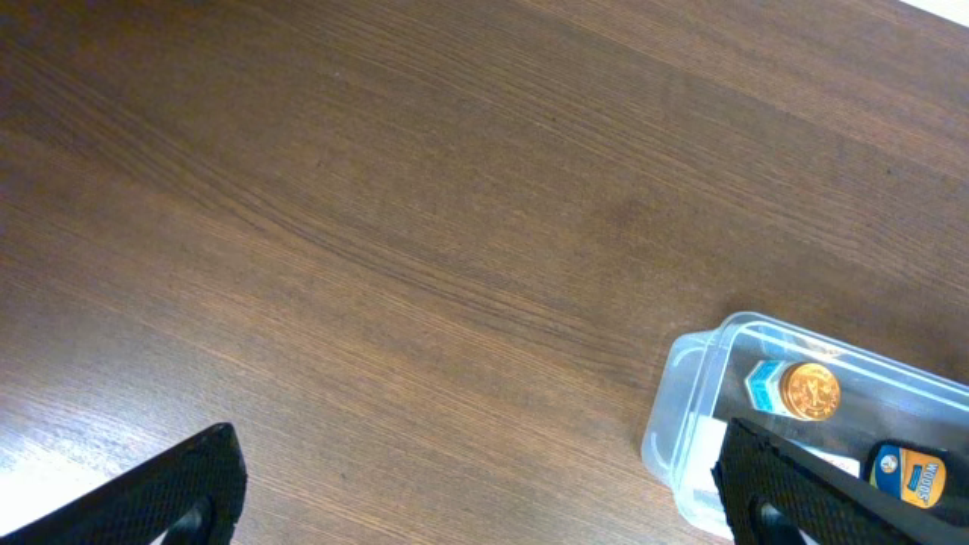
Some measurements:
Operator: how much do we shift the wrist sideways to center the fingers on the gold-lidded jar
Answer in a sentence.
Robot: The TCP must translate sideways to align with the gold-lidded jar, by 23cm to the right.
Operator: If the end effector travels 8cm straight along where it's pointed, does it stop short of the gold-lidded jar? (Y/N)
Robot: Y
